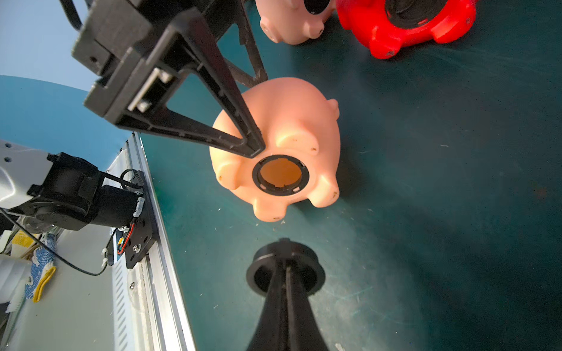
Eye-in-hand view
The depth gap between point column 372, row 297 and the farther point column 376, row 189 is 2.4 cm.
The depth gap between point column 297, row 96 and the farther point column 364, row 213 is 3.6 cm.
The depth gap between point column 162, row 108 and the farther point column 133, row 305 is 18.5 cm.
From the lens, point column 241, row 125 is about 12.1 cm away.
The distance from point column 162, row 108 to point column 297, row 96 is 8.6 cm.
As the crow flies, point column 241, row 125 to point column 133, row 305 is 32.4 cm.
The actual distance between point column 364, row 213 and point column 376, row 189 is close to 2.3 cm.
